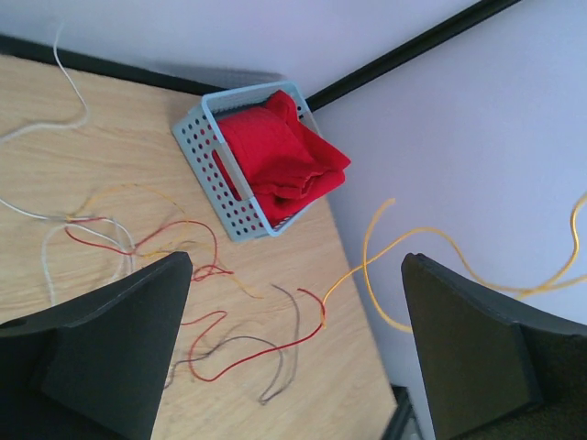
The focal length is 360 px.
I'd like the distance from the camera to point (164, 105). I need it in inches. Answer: ~20.1 in
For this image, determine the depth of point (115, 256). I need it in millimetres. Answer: ~388 mm
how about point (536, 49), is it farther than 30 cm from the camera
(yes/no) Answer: Yes
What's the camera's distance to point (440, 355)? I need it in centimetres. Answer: ~10.8 cm
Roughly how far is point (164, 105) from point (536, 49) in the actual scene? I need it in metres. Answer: ~0.655 m
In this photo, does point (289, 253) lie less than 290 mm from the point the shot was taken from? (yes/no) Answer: No
